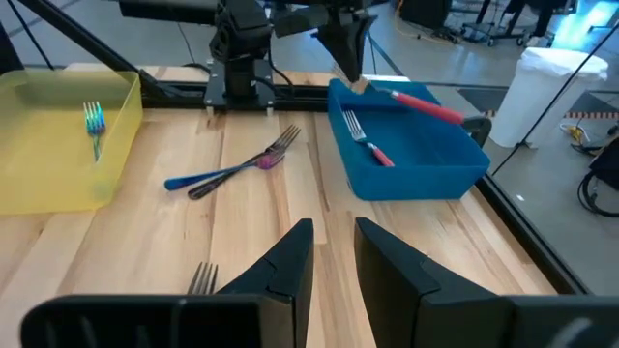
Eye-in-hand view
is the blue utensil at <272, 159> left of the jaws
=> yes
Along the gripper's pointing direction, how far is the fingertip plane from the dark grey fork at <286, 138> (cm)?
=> 41.6 cm
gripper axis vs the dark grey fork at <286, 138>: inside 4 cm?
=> no
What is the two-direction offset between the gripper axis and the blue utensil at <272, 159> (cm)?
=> 6.4 cm left / 8.5 cm down
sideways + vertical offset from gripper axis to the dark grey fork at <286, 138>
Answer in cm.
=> 4.6 cm left / 6.9 cm down
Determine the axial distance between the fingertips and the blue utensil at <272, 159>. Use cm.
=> 35.5 cm
